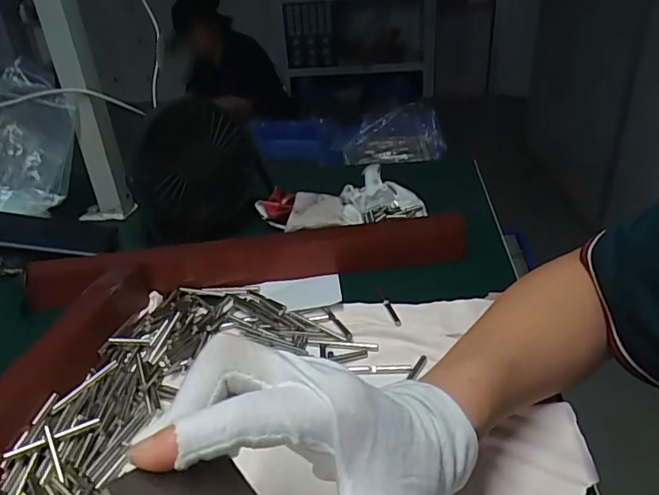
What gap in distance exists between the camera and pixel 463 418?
0.232 metres

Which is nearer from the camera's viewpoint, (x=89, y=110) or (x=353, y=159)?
(x=89, y=110)

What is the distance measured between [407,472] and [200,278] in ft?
1.014

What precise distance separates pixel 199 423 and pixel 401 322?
0.800 feet

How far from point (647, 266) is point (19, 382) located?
389mm

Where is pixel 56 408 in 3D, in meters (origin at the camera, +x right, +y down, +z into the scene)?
(-0.182, 0.107, 0.339)

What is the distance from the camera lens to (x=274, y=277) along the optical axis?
0.462 m

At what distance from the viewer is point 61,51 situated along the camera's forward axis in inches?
20.16

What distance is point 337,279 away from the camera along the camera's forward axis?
46.1 cm

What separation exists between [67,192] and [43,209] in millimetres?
32

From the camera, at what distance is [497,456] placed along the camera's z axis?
286 mm

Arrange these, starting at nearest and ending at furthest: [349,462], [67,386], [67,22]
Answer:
1. [349,462]
2. [67,386]
3. [67,22]

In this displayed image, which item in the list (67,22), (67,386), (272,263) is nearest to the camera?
(67,386)

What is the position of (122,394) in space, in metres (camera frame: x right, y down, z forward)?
(-0.145, 0.102, 0.356)

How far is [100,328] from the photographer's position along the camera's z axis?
0.391m

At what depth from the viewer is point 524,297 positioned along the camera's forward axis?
0.326 metres

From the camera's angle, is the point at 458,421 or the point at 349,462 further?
the point at 458,421

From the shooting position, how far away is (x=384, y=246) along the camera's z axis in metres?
0.465

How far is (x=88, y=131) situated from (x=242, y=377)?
1.513 feet

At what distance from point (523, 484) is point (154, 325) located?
0.284 meters

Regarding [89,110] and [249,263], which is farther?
[89,110]

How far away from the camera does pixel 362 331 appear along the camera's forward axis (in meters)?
0.388

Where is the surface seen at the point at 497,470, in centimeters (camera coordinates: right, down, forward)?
(9.3, 12.3, 28.0)
